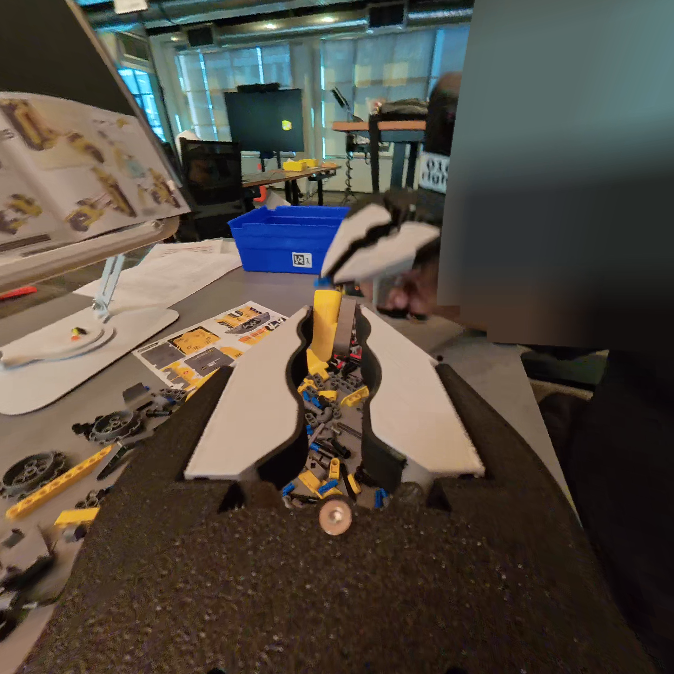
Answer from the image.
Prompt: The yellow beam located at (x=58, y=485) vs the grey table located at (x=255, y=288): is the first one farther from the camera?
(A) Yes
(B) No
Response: (B) No

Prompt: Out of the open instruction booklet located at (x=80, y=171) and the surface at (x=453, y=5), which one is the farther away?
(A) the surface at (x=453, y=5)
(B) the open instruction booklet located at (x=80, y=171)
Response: (A) the surface at (x=453, y=5)

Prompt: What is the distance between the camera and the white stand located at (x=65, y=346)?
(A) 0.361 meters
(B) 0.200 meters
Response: (A) 0.361 meters

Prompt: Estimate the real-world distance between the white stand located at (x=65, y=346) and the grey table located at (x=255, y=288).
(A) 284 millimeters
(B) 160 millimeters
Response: (A) 284 millimeters

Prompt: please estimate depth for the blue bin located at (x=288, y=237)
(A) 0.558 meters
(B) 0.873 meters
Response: (A) 0.558 meters

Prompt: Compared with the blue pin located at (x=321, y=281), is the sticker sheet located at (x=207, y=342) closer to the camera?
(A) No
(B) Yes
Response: (A) No

